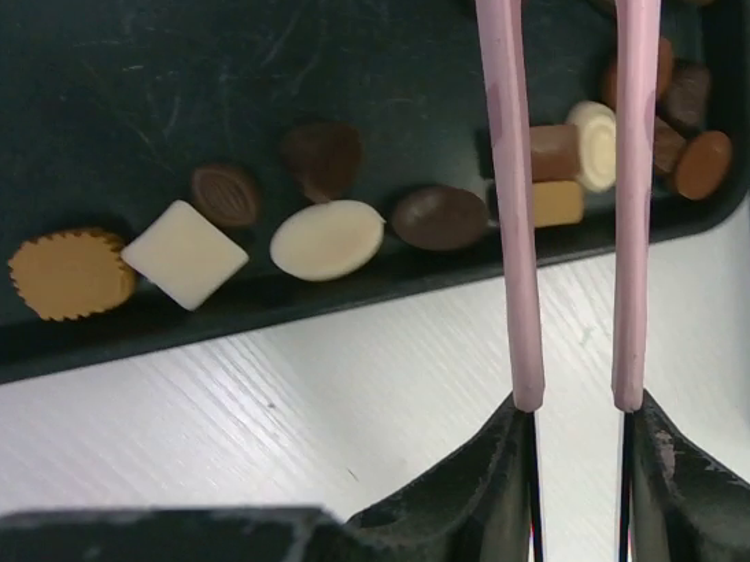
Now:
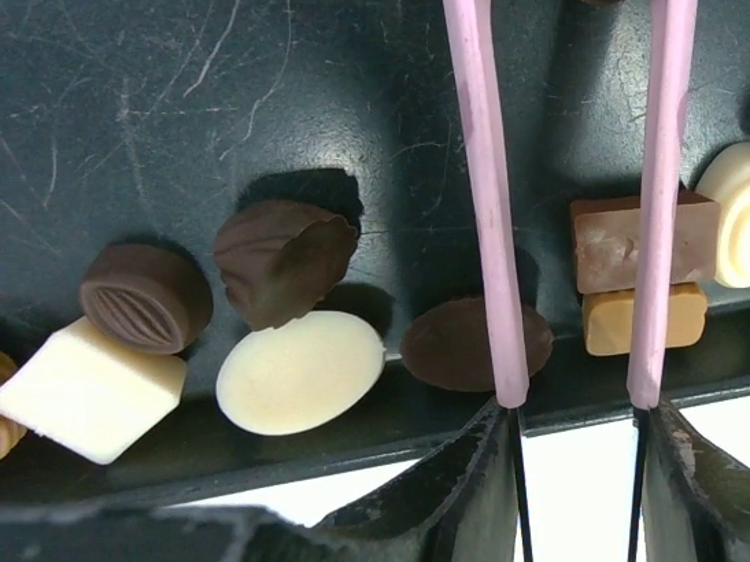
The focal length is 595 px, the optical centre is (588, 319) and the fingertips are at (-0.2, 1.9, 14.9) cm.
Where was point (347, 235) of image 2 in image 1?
[358, 148]
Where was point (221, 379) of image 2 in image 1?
[275, 244]
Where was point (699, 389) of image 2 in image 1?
[586, 250]
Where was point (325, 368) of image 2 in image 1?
[346, 237]
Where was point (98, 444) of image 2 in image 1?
[188, 291]
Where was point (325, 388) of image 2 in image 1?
[345, 250]
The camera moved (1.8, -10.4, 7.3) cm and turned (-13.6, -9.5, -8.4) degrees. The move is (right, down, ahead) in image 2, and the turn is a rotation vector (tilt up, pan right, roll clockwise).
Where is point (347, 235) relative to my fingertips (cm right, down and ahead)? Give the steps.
In image 1: (358, 148)
Lens distortion: small
Corrected for the turn = (358, 148) rotated by (13.6, 9.5, 8.4) degrees = (486, -34)
Parallax in y = -34 - 235 = -269 px
Pixels from centre = -34 - 319 = -353 px
Depth = (focal length * move down - pixels from centre * move ahead) / parallax = (595 * (-10.4) - (-353) * 7.3) / (-269) = (-6188 - (-2576.9)) / (-269) = -3611.1 / (-269) = 13.4 cm
Right of the camera = (x - centre x) * depth / focal length = (347 - 588) * 13.4 / 595 = -5.4 cm
Down from the camera = (y - centre y) * depth / focal length = (235 - 319) * 13.4 / 595 = -1.9 cm
Offset = (right, down, depth) - fingertips = (-5.4, -1.9, 13.4) - (-0.2, 1.9, 14.9) = (-5.2, -3.8, -1.5) cm
Is that point where the fingertips would close? no
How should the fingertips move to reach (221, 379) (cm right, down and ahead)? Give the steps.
In image 1: (275, 244)
Lens distortion: small
Corrected for the turn = (275, 244) rotated by (13.6, 9.5, 8.4) degrees = (400, 65)
Parallax in y = 65 - 379 = -314 px
Pixels from centre = 65 - 319 = -254 px
Depth = (focal length * move down - pixels from centre * move ahead) / parallax = (595 * (-10.4) - (-254) * 7.3) / (-314) = (-6188 - (-1854.2)) / (-314) = -4333.8 / (-314) = 13.8 cm
Right of the camera = (x - centre x) * depth / focal length = (221 - 588) * 13.8 / 595 = -8.5 cm
Down from the camera = (y - centre y) * depth / focal length = (379 - 319) * 13.8 / 595 = 1.4 cm
Offset = (right, down, depth) - fingertips = (-8.5, 1.4, 13.8) - (-0.2, 1.9, 14.9) = (-8.3, -0.5, -1.1) cm
Is that point where the fingertips would close? no
